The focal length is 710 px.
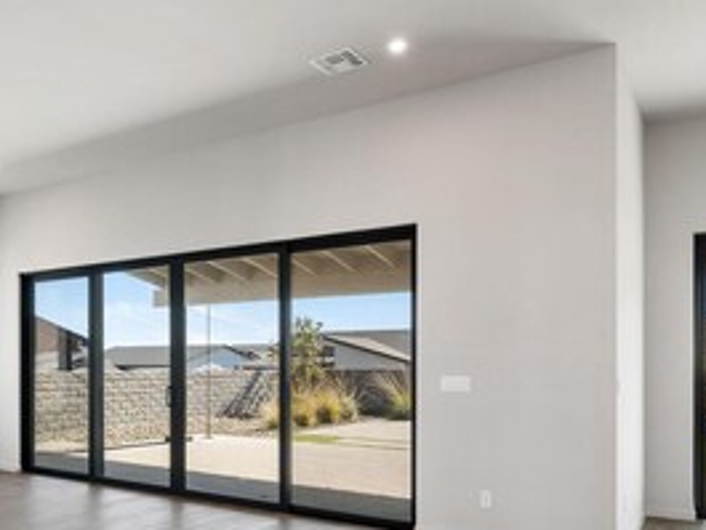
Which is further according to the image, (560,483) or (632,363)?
(632,363)

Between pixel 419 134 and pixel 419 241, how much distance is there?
30.1 inches

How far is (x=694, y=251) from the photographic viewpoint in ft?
21.3

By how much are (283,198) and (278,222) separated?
0.65 feet

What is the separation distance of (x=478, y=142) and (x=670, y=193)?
2029 mm

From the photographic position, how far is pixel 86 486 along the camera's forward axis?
649cm

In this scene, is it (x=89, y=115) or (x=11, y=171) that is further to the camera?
(x=11, y=171)

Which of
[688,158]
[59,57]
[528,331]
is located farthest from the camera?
[688,158]

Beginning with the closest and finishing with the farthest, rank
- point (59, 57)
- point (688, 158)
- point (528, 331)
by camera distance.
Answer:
point (59, 57), point (528, 331), point (688, 158)

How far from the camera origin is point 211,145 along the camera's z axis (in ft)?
21.0

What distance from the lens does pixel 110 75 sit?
184 inches

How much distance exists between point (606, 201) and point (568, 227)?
0.82 ft

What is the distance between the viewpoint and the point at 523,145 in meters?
5.24

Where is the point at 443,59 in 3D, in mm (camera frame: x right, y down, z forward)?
(486, -1266, 4981)

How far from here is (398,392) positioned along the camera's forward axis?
222 inches

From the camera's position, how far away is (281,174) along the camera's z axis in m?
6.05

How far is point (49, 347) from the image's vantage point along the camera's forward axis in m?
7.28

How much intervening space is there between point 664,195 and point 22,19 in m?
5.10

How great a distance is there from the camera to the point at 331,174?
19.2ft

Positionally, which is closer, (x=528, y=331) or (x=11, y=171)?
(x=528, y=331)

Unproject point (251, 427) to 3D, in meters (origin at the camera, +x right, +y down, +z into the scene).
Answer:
(-0.91, 1.44, 6.15)

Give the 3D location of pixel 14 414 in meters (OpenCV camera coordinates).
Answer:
(-3.79, 1.66, 7.20)

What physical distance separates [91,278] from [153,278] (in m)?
0.83
